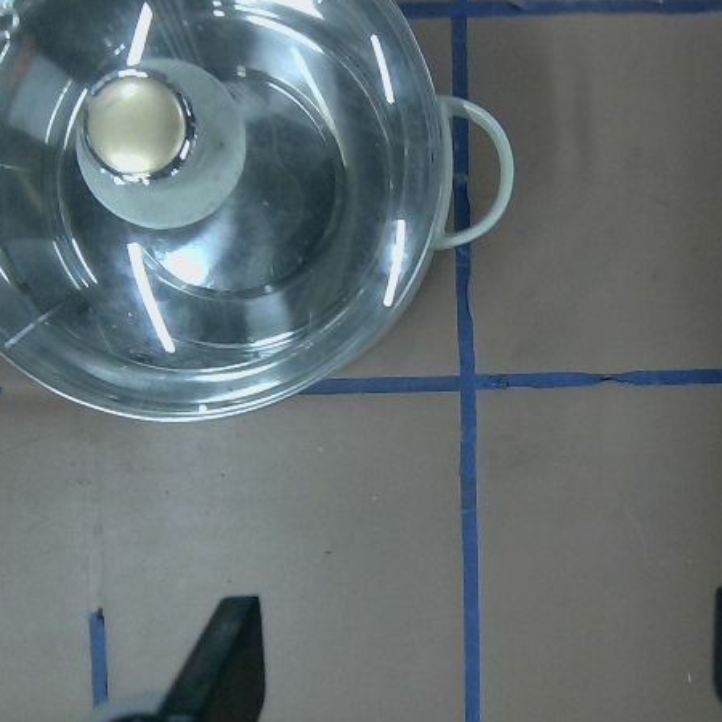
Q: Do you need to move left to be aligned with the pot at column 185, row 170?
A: yes
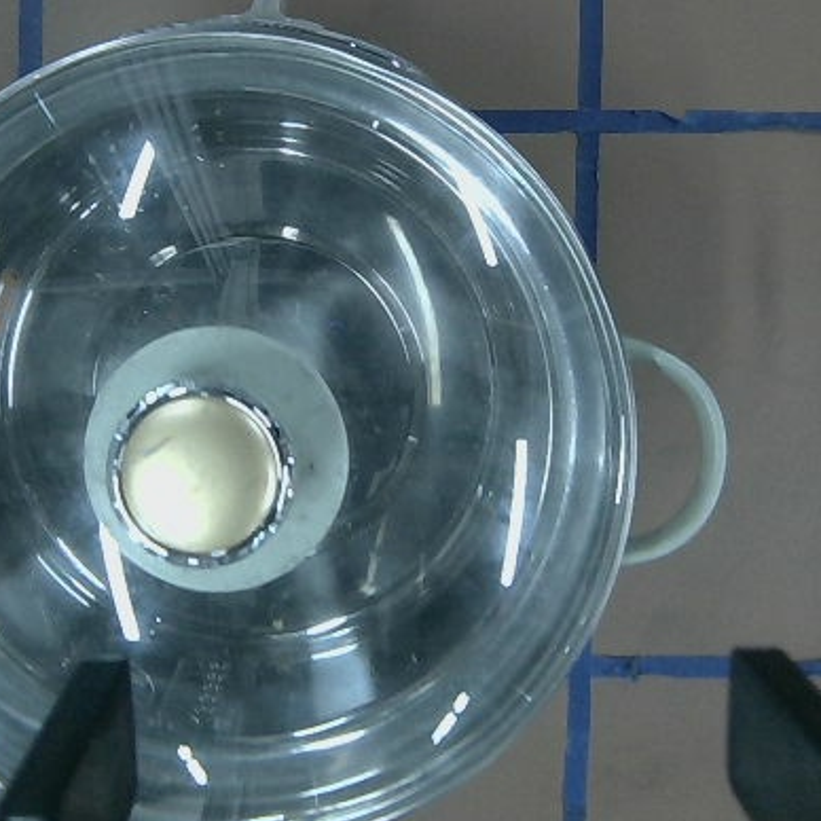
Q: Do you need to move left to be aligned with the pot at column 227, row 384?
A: yes
